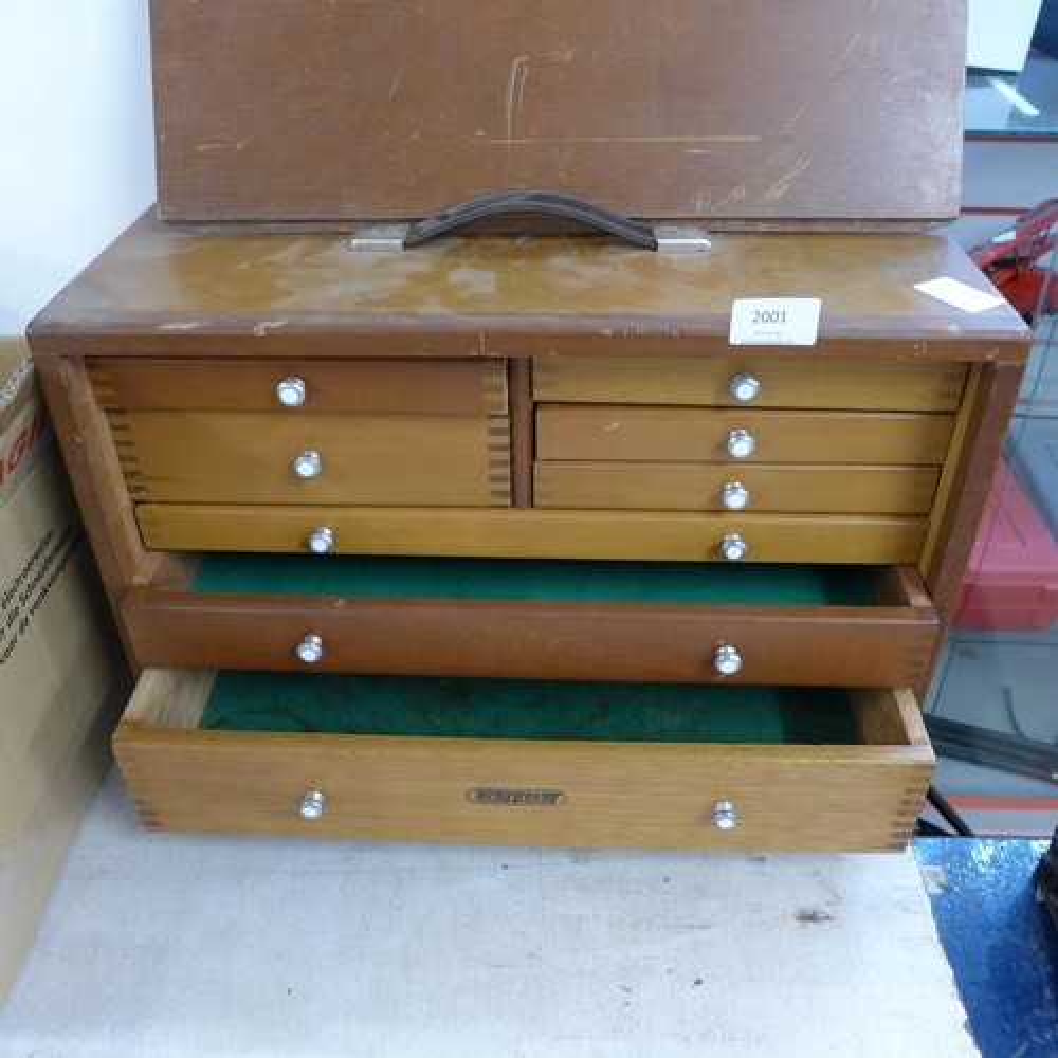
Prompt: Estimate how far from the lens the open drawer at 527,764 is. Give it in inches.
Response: Approx. 29 in

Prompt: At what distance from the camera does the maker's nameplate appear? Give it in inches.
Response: Approx. 29 in

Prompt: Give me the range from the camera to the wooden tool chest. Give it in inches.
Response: Approx. 29 in

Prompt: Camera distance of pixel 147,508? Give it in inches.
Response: Approx. 29 in

